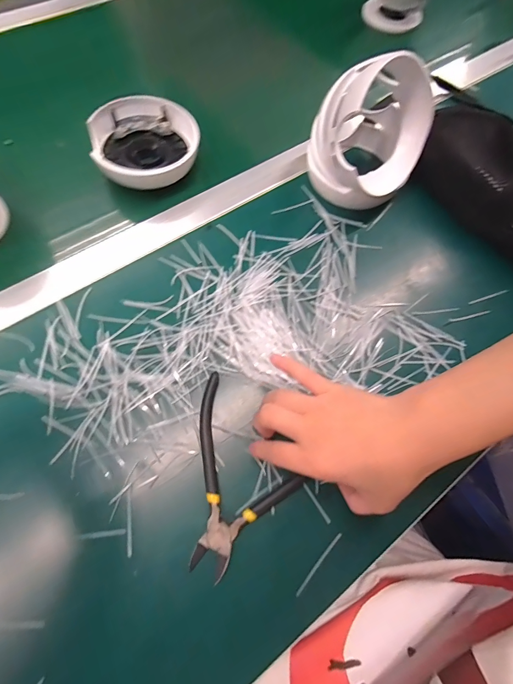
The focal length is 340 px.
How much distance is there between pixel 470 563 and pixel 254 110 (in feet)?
2.44

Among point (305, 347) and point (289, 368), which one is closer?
point (289, 368)

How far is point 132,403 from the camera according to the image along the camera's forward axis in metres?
0.29

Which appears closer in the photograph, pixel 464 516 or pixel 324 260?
pixel 324 260

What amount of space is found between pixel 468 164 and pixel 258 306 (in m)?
0.27

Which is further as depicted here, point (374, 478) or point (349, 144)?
point (349, 144)

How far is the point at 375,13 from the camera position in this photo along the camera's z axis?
560mm

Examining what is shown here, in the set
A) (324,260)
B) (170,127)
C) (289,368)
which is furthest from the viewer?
(170,127)

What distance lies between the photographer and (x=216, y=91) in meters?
0.64

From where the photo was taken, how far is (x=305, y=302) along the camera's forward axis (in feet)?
1.14

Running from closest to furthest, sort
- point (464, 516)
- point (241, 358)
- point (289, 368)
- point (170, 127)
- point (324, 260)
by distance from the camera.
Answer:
point (289, 368), point (241, 358), point (324, 260), point (170, 127), point (464, 516)

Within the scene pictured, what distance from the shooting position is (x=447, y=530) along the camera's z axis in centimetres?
53.2

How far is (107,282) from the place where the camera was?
340 millimetres

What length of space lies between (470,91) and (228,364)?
537mm

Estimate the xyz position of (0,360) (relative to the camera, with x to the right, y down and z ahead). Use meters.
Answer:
(-0.226, 0.017, 0.303)

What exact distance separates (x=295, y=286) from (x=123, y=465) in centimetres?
22.9

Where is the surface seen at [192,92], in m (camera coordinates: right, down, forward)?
(-0.121, -0.472, 0.647)

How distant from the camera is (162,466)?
28.3cm

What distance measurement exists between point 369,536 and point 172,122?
1.547 feet

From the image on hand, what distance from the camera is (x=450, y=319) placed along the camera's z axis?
348mm

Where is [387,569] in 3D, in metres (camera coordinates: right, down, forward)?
(0.131, 0.228, 0.343)

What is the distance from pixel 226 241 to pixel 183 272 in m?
0.06

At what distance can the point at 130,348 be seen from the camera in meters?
0.32
